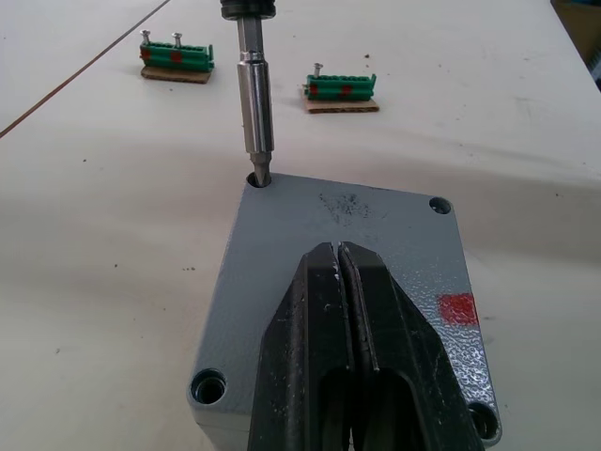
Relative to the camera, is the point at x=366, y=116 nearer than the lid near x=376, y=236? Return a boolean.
False
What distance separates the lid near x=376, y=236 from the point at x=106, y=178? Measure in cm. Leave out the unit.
15.2
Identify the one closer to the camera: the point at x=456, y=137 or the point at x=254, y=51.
point at x=254, y=51
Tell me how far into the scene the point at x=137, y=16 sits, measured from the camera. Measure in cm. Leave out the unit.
31.1
